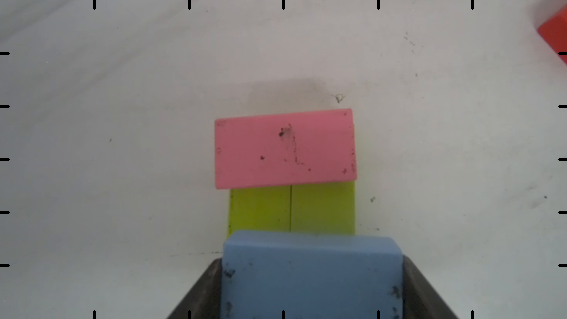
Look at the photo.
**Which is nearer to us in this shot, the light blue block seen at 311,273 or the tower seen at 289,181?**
the light blue block

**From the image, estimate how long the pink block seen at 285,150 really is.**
6.0 centimetres

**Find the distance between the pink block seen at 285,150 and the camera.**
11.1 centimetres

